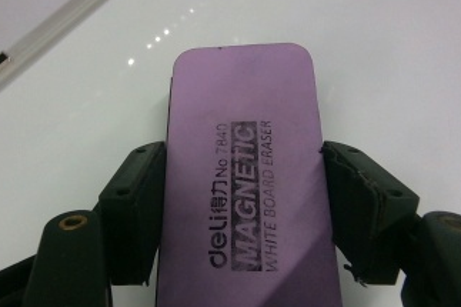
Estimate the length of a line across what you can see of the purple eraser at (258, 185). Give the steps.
Real size ≈ 4.4 cm
Opposite edges: (166, 185), (324, 185)
Size in pixels = 324 − 166 = 158 px
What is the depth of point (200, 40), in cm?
15.5
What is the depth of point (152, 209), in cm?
7.8
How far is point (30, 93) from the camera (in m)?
0.157
